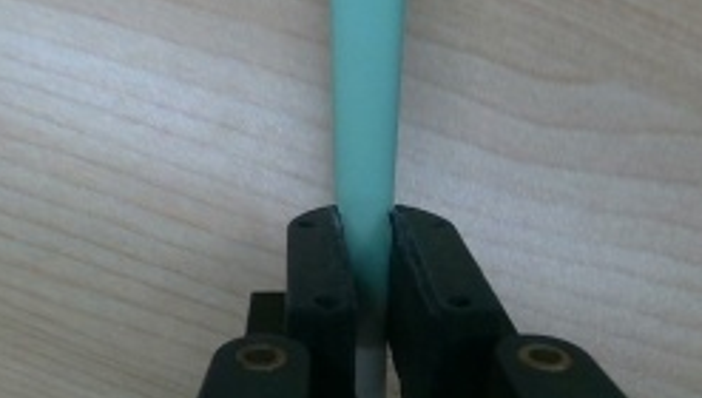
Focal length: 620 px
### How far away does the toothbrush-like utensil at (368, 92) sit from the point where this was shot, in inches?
3.5

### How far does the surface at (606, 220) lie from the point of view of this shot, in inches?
5.3

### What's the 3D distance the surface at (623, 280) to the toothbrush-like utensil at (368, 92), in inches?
3.1

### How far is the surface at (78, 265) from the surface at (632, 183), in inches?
4.7

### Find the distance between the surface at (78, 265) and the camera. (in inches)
5.0

